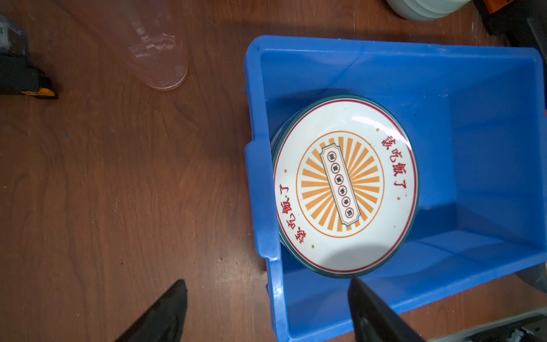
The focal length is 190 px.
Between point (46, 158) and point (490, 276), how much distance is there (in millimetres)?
492

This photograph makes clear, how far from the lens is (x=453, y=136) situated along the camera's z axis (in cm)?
31.8

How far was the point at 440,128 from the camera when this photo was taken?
0.316 meters

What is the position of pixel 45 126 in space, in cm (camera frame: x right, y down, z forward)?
(-23.3, -5.2, 20.1)

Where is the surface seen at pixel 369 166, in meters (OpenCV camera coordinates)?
(0.131, -0.015, 0.248)

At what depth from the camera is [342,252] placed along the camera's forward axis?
0.231 meters

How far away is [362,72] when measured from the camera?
208 mm

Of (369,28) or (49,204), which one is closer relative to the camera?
(49,204)

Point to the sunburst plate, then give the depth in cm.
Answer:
[343, 183], 23.7 cm

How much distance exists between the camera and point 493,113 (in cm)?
27.1

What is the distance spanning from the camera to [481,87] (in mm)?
280

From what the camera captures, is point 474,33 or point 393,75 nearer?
point 393,75

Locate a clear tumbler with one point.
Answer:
[154,59]

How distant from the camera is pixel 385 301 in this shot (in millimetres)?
188

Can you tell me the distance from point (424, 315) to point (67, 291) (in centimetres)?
49.7

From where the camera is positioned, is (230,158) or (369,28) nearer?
(230,158)

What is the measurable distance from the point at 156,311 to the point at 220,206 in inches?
6.71

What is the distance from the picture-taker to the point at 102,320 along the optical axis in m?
0.213

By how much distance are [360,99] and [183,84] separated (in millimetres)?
212
